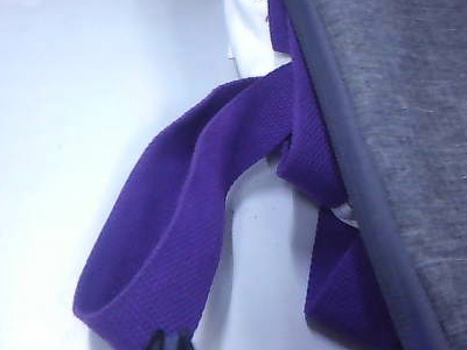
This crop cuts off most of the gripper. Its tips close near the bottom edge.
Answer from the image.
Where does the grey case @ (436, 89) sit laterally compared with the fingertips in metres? right by 0.091 m
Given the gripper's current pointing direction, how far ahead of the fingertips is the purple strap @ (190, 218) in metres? 0.103 m
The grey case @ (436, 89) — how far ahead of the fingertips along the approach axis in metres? 0.127 m
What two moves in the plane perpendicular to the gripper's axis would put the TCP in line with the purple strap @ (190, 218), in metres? left by 0.005 m and down by 0.060 m
